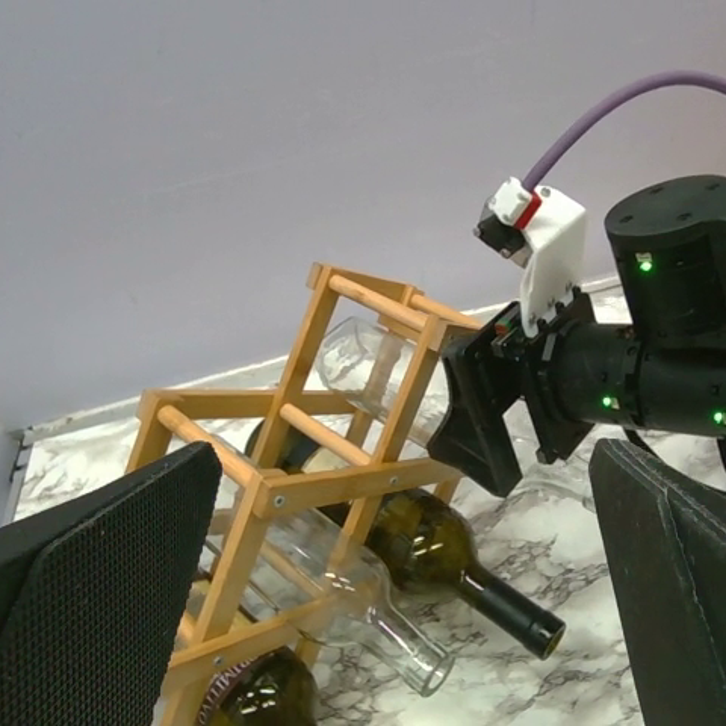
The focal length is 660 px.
The Euclidean distance from the gripper fingertips to the dark green wine bottle near (422, 537) is 33.9 centimetres.
Measured along the approach axis, the fingertips are short of the wooden wine rack near (218, 639) by 4.3 centimetres.
Measured sideways from the fingers, the position of the wooden wine rack near (218, 639) is 11.7 centimetres to the left.
